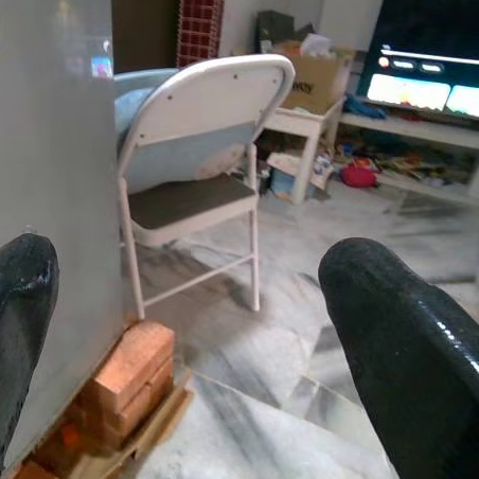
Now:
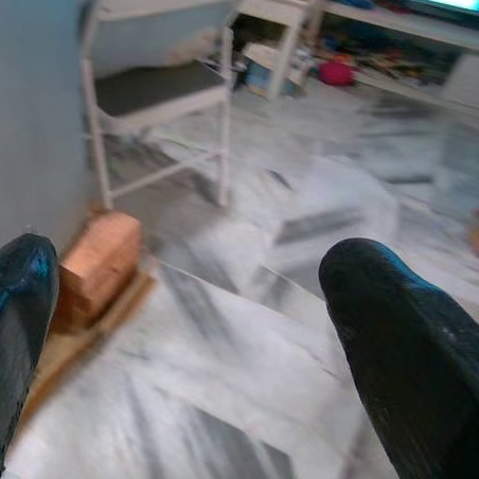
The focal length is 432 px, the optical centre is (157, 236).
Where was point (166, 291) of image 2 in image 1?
[203, 406]
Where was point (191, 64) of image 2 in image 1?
[219, 176]
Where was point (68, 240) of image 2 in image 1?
[103, 353]
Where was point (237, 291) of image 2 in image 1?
[279, 406]
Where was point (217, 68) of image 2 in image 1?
[245, 179]
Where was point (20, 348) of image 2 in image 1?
on the gripper
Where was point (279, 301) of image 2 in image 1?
[325, 417]
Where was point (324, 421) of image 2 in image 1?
out of view
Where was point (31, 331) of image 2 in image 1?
on the gripper
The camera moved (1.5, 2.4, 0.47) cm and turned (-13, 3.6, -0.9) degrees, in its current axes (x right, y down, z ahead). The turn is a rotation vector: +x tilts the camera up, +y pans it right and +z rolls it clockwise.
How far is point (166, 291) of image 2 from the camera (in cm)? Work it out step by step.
In image 1: (203, 406)
Lens distortion: small
Without the rotation = (203, 406) rotated by (13, -3.6, 0.9) degrees = (172, 300)
Parallax in y = 300 - 291 = 9 px, too small to triangulate
Depth: about 107.5 cm
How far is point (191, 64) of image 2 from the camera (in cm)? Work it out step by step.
In image 1: (219, 176)
Lens distortion: small
Without the rotation = (219, 176) rotated by (13, -3.6, 0.9) degrees = (196, 73)
Parallax in y = 73 - 64 = 9 px, too small to triangulate
Depth: about 109.3 cm
